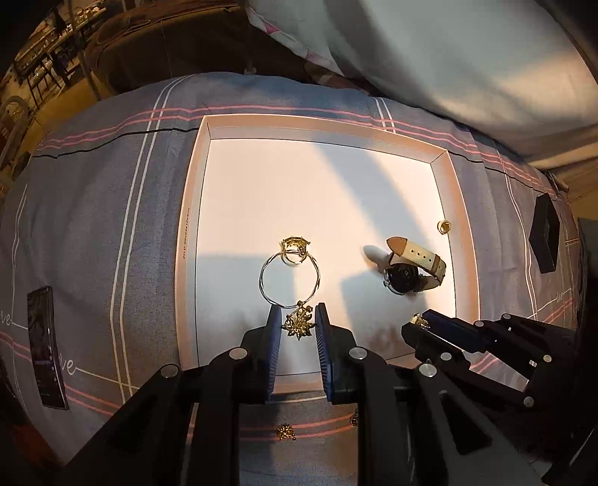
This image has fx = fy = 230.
The depth of the spot at pixel (137,371) is 15.4 cm.
Between the spot at pixel (142,255) and the spot at pixel (360,386), the lens is nearest to the spot at pixel (360,386).
The spot at pixel (354,304) appears at a camera distance of 20.3 cm.
A straight line from the spot at pixel (398,432) to the spot at pixel (360,386) would be 2.4 cm long.
